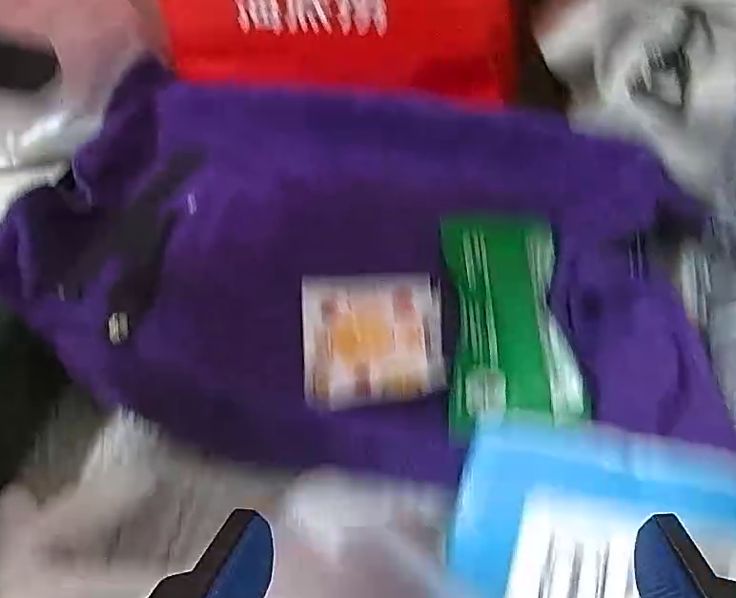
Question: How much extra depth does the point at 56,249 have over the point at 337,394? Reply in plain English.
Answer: The gap is 7.3 cm.

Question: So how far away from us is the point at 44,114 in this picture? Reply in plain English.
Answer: 35.8 cm or so.

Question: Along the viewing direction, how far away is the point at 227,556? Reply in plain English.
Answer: Roughly 8.9 cm from the viewpoint.

